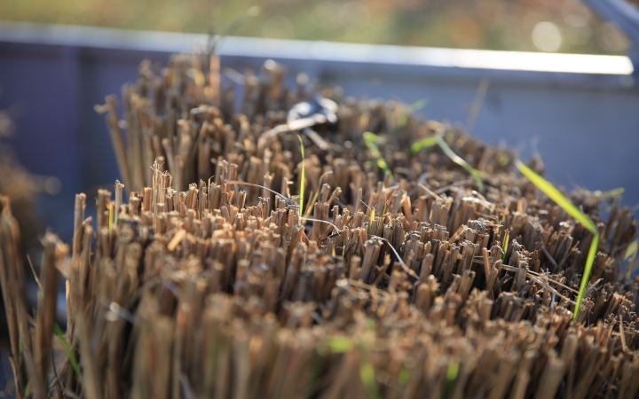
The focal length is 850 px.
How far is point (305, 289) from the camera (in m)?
0.524
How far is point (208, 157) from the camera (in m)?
0.736
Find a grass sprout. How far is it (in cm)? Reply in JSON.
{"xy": [577, 217], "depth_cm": 55.9}
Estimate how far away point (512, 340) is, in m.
0.506
